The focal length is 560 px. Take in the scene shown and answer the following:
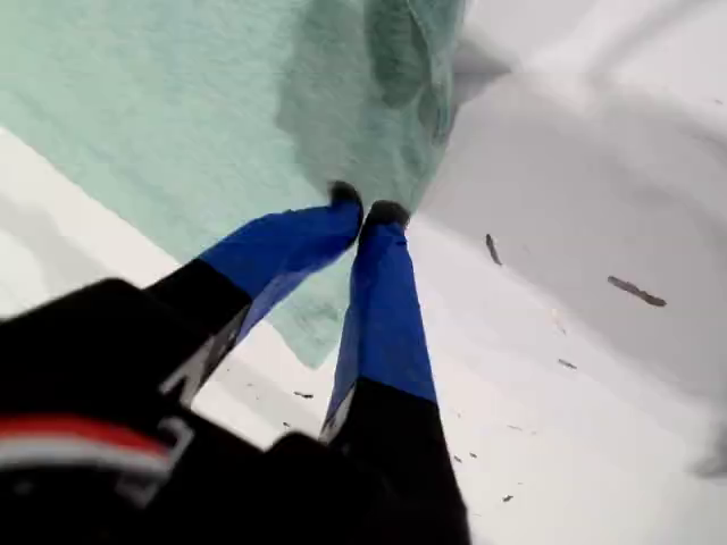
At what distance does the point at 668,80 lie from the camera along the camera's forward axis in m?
0.159

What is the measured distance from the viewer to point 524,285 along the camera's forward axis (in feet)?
0.697

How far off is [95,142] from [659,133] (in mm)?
262

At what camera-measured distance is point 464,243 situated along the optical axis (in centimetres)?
21.6

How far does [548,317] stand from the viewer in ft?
0.703

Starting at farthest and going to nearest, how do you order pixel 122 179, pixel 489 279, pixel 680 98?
1. pixel 122 179
2. pixel 489 279
3. pixel 680 98

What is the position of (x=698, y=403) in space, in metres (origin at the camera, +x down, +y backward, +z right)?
(0.047, -0.203, 0.122)

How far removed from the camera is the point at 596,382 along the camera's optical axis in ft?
0.717

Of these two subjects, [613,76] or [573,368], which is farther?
[573,368]

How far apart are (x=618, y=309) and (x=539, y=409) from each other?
0.200ft

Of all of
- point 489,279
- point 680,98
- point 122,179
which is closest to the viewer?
point 680,98

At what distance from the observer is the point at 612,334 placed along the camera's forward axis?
0.206m

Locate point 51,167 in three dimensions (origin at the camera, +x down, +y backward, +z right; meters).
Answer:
(-0.062, -0.332, -0.182)

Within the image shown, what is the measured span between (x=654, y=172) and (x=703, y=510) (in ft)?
0.472

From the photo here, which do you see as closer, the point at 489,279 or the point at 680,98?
the point at 680,98

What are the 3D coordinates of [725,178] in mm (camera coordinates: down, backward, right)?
(-27, -164, 106)

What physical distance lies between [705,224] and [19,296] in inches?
18.82

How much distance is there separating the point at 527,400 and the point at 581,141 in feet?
0.371

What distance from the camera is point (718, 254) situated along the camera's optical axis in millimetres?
175

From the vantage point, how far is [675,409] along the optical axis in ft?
0.685

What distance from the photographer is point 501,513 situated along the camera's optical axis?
281 millimetres

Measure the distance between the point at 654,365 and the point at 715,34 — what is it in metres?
0.112

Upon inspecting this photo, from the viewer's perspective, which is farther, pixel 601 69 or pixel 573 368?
pixel 573 368
